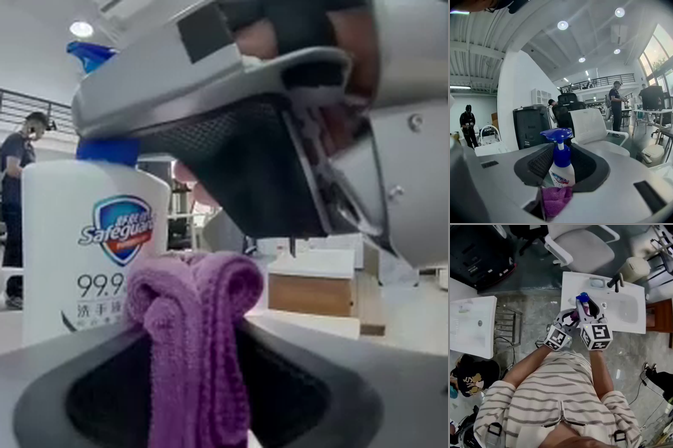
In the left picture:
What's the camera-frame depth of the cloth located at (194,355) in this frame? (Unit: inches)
about 2.8in
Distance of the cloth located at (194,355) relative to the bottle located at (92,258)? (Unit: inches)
about 2.8in
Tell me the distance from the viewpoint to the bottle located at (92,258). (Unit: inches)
about 4.4in
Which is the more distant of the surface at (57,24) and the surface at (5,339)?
the surface at (57,24)
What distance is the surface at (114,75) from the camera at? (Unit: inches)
about 3.6in
